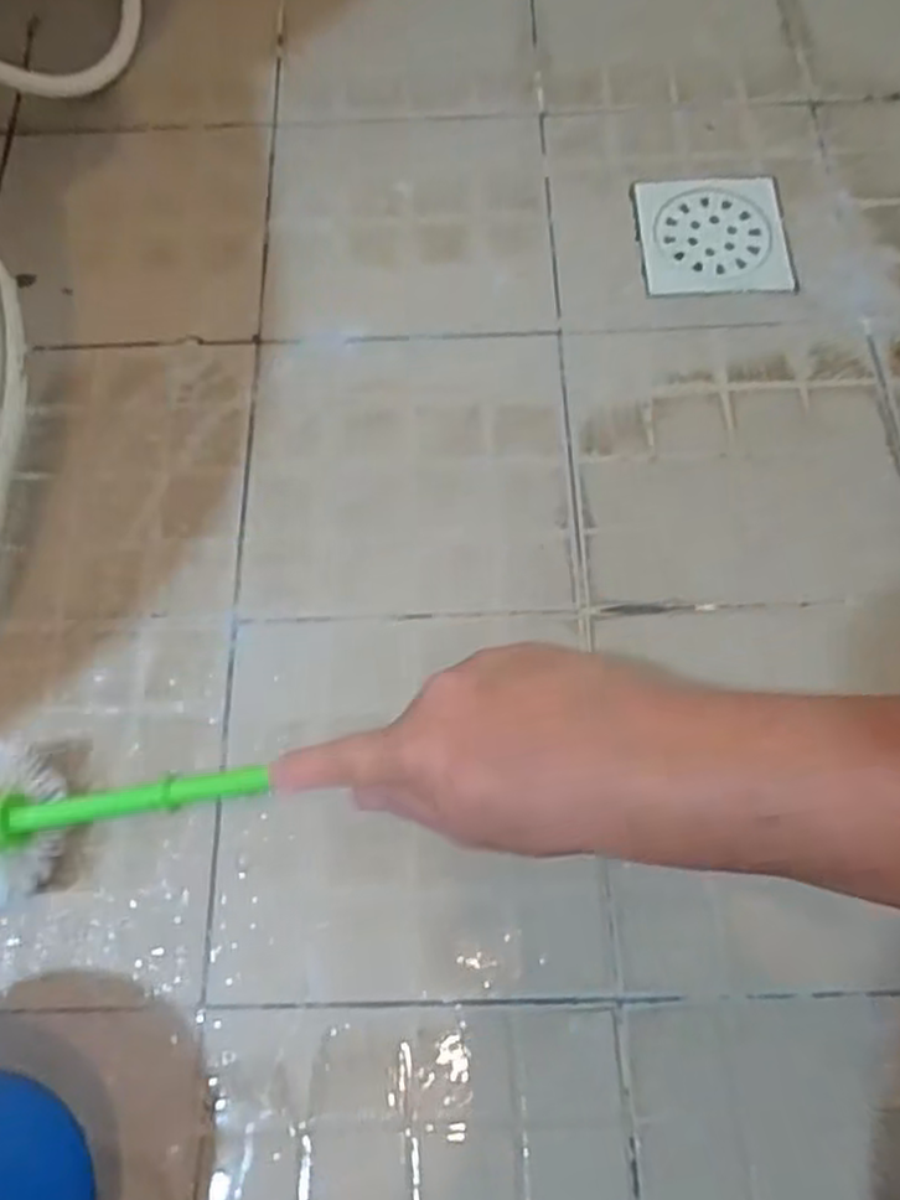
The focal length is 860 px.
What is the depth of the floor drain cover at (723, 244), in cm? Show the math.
Edge pixels: (637, 236), (787, 236)
Real size ≈ 10.2 cm
Apparent size = 787 - 637 = 150 px
Depth = focal length * real size / apparent size = 860 * 10.2 / 150 = 58.5 cm
